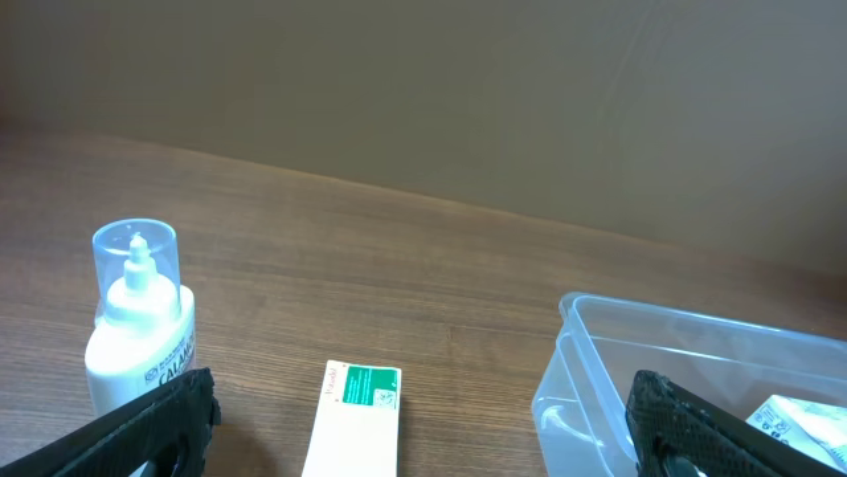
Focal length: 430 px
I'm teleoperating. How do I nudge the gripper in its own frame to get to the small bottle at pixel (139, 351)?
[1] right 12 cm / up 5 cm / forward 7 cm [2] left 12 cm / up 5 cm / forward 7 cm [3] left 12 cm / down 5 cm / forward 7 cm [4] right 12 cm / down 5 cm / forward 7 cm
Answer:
3
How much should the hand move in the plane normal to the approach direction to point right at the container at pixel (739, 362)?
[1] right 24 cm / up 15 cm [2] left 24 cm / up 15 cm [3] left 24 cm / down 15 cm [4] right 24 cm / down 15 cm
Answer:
4
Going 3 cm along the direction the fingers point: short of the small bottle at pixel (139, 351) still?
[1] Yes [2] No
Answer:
1
